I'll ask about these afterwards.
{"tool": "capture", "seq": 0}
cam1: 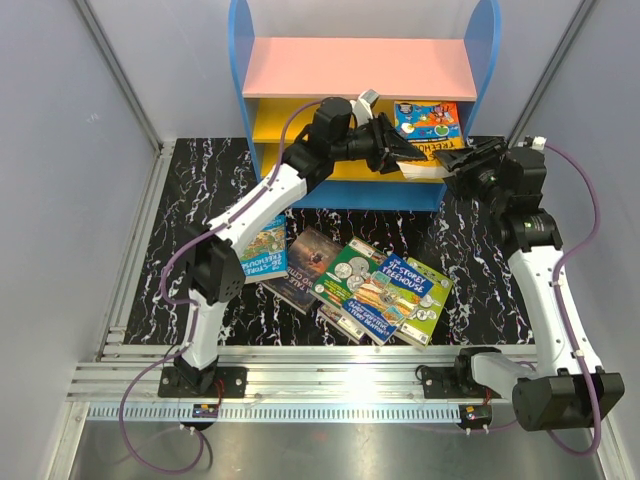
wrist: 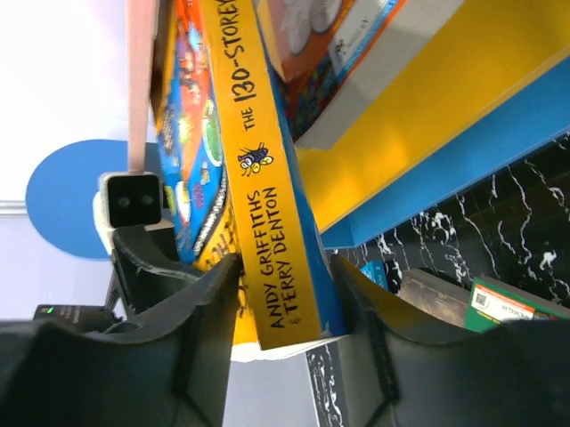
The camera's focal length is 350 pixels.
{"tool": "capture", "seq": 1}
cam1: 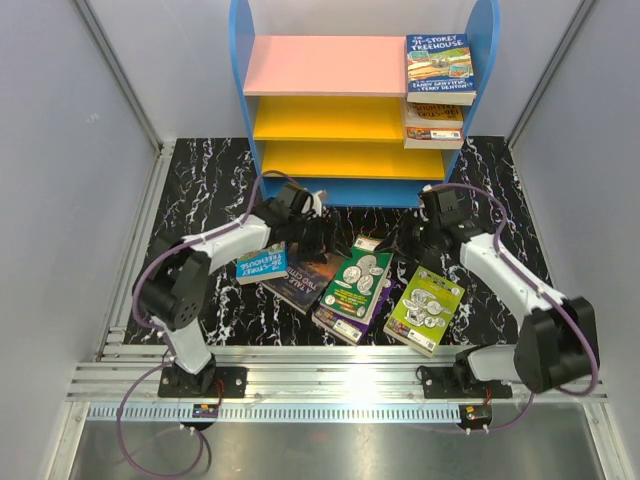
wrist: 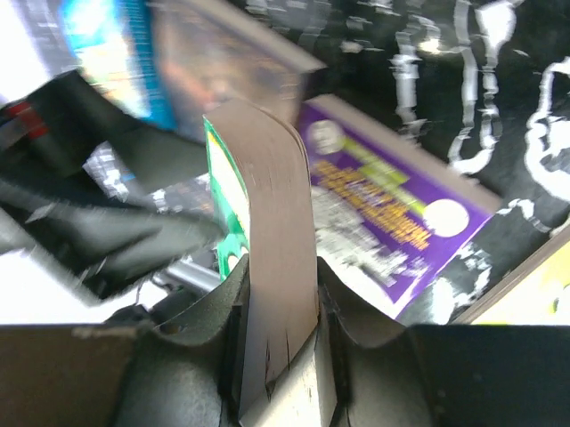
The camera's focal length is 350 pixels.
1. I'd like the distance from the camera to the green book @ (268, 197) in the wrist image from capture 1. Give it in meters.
0.135 meters
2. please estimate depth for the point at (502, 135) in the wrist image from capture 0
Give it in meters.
0.407 meters
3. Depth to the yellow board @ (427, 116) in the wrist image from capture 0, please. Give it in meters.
0.335 meters
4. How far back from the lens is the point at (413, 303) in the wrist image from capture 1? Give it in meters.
0.283 meters
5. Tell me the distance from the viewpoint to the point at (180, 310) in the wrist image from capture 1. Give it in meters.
0.558 meters
